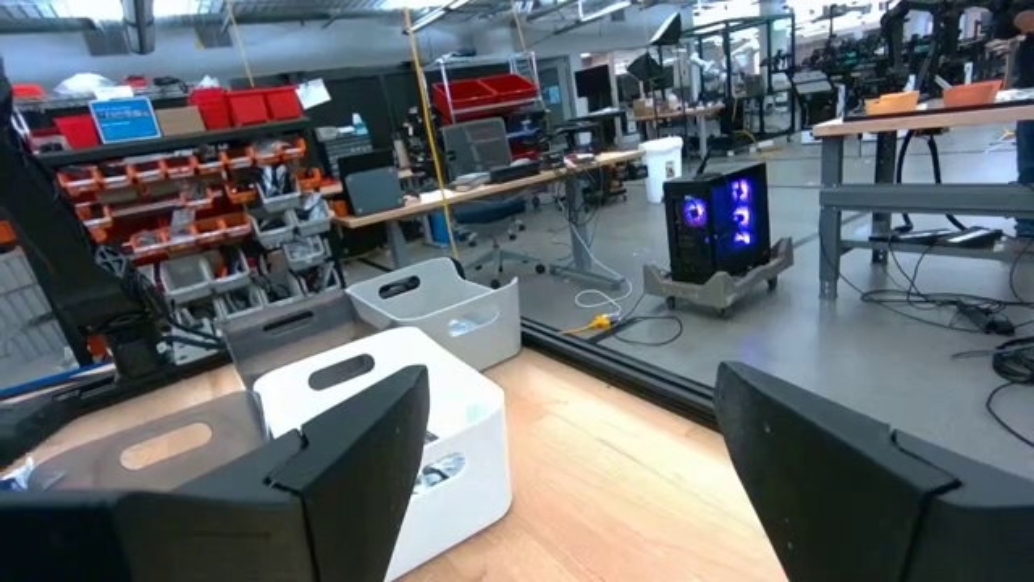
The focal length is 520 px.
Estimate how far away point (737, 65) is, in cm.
441.3
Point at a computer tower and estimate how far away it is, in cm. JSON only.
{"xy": [716, 202], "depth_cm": 246.1}
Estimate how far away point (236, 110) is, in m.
1.996
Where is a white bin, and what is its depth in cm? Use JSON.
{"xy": [464, 314], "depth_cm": 51.9}
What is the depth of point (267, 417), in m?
0.384
